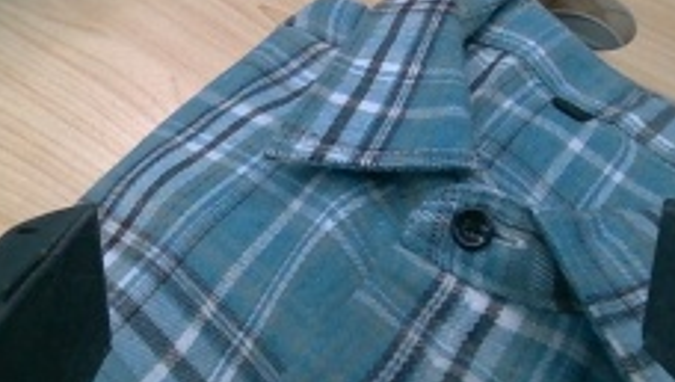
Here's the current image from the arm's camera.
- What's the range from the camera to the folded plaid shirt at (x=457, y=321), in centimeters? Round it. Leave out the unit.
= 16
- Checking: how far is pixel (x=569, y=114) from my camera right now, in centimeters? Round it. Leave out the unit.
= 23
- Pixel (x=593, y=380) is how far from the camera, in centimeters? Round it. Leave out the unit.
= 16
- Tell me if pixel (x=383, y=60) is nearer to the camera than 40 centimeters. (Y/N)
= Y
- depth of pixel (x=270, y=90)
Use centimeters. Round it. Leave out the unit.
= 23
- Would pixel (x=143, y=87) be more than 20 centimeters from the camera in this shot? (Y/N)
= Y
